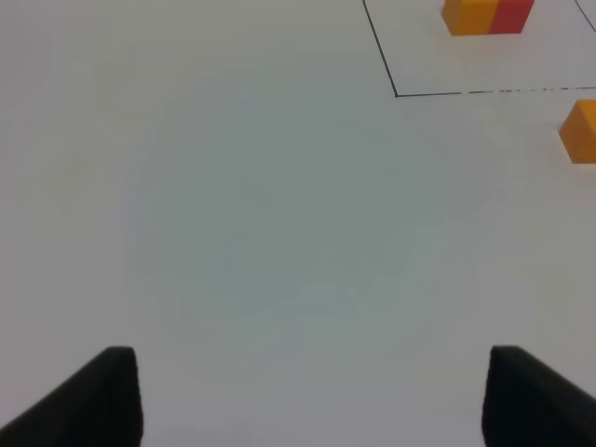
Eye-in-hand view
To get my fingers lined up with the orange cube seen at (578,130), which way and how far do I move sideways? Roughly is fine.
23cm to the right
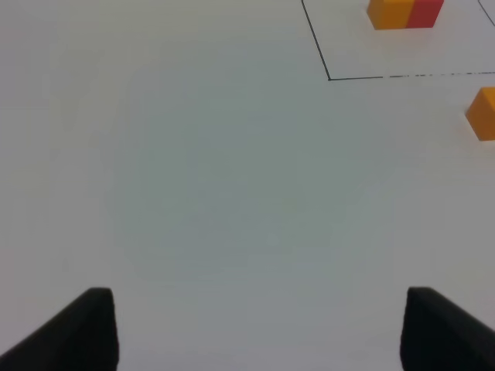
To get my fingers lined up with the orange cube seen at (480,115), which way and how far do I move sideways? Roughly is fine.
23cm to the right
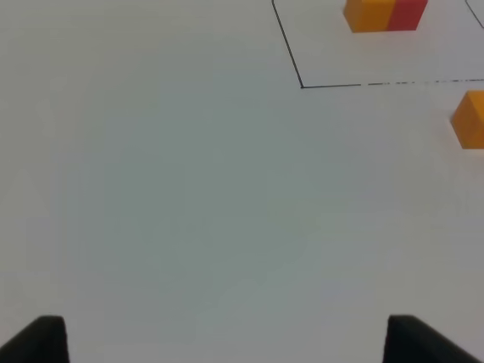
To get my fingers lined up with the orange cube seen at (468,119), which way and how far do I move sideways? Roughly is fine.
23cm to the right
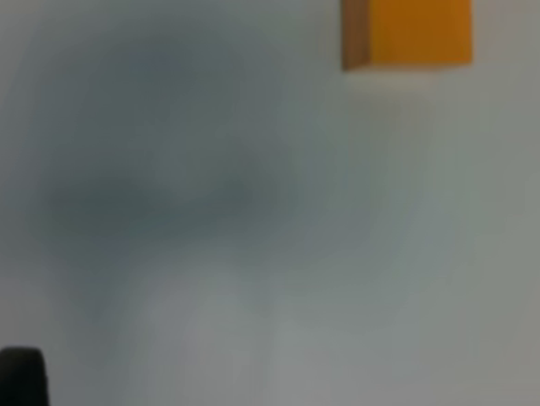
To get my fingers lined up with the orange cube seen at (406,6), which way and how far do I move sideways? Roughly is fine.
3cm to the right
